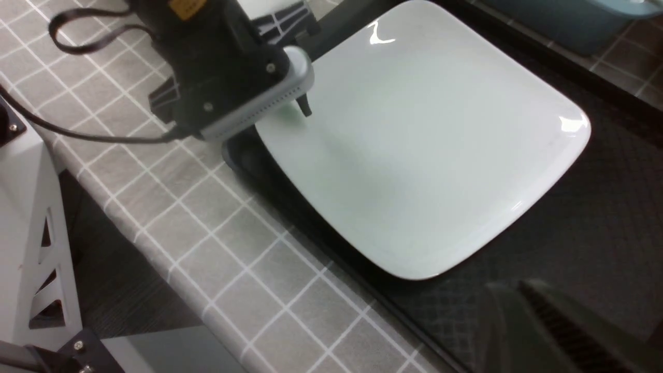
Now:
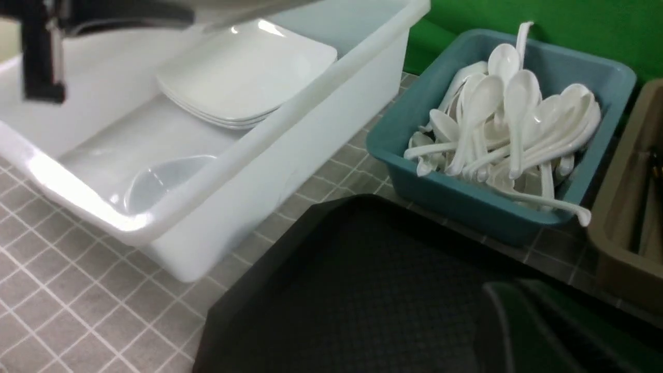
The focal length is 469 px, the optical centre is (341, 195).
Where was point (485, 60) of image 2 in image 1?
out of view
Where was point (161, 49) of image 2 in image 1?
out of view
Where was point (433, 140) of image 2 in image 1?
out of view
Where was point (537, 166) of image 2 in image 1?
out of view
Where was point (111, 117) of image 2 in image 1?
out of view
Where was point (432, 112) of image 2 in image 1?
out of view
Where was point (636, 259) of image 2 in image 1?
out of view
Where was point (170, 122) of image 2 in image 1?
out of view
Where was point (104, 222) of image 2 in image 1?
out of view
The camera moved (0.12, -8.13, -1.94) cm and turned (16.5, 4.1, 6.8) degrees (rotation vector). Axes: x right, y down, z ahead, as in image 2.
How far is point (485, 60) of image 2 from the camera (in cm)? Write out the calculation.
Match in image 1: out of view, so can't triangulate
Depth: about 68.4 cm
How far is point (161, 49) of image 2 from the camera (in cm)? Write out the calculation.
Match in image 1: out of view, so can't triangulate
Depth: about 76.5 cm
